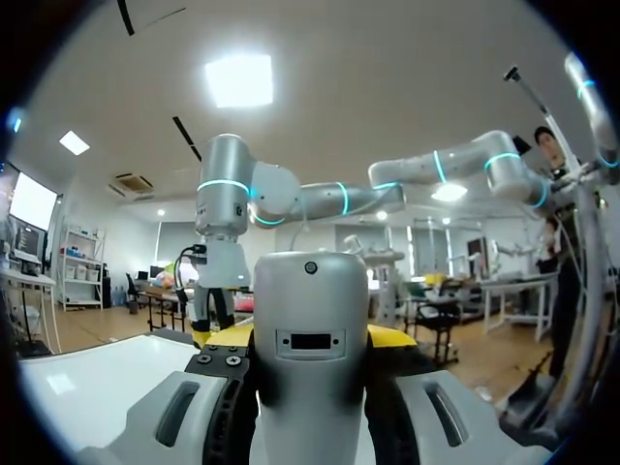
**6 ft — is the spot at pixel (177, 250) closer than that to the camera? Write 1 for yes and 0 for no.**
0

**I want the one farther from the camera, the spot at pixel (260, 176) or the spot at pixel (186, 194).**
the spot at pixel (186, 194)

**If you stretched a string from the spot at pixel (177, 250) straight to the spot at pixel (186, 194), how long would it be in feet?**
5.4 ft

